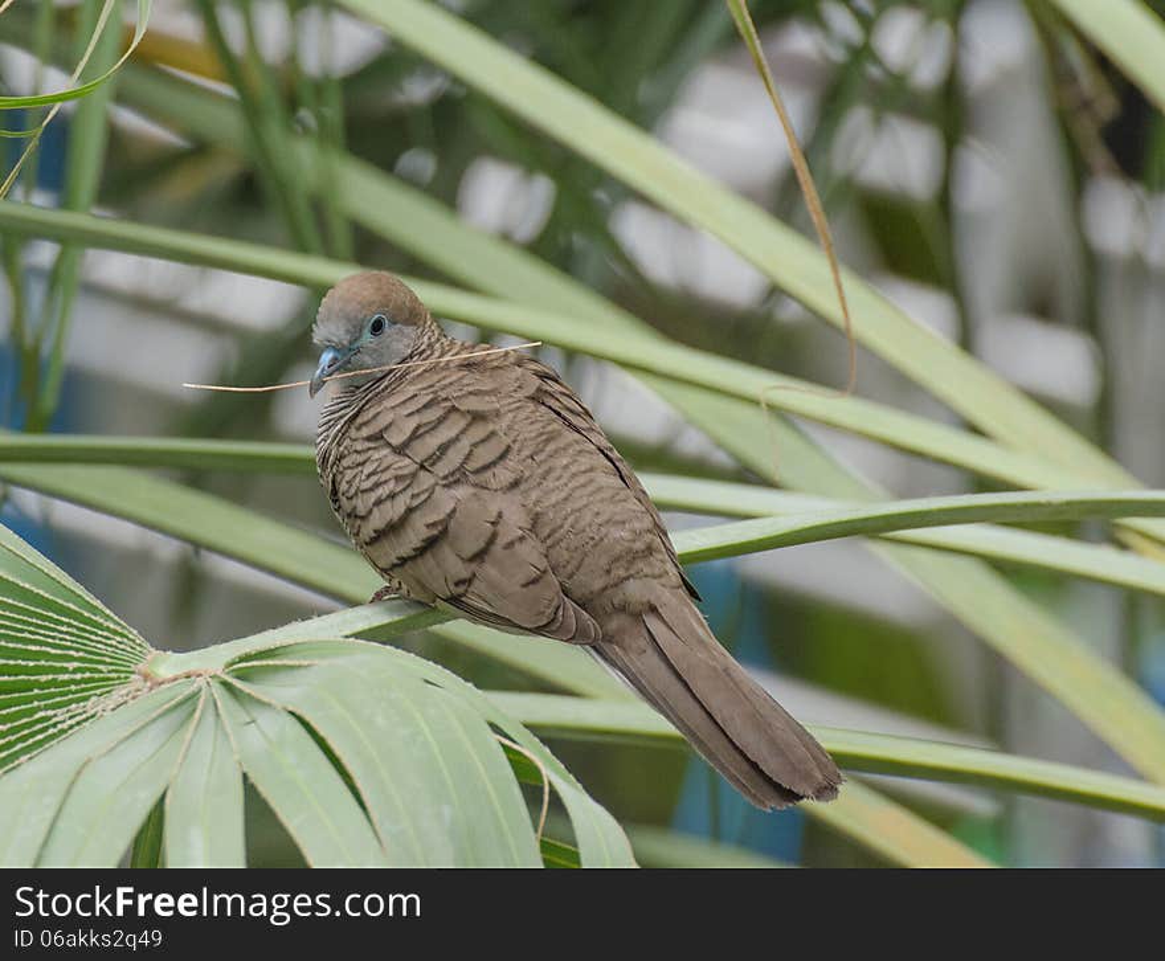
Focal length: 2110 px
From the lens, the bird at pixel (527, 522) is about 59.4 cm away.
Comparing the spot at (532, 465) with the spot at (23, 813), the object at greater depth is the spot at (532, 465).
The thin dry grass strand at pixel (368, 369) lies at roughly 64.0 cm from the camera.
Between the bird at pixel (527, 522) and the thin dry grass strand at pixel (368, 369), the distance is 8.2 cm.
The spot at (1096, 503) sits 49.2 cm from the camera.
